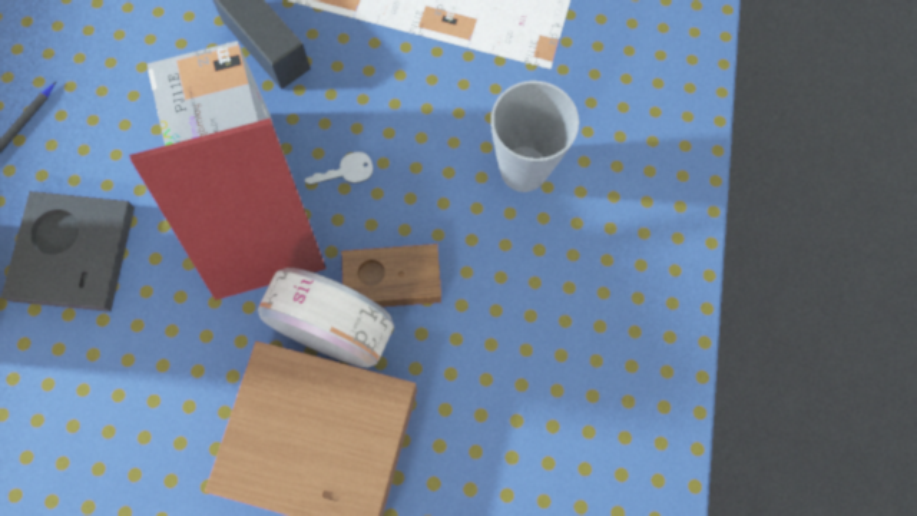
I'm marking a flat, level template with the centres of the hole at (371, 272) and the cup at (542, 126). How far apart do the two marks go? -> 14.0 centimetres
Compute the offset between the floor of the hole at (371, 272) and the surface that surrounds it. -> 0.8 centimetres
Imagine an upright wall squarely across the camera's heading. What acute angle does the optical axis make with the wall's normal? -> 73 degrees
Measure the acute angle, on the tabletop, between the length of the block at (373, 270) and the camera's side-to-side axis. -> 5 degrees
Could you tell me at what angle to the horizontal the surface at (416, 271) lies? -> 0 degrees
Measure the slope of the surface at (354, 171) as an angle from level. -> 0 degrees
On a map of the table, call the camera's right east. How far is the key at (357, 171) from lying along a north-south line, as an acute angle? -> 71 degrees
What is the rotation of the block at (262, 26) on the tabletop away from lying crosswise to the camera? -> 50 degrees
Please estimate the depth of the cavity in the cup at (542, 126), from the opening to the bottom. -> 7.9 centimetres
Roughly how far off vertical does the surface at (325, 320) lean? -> 77 degrees
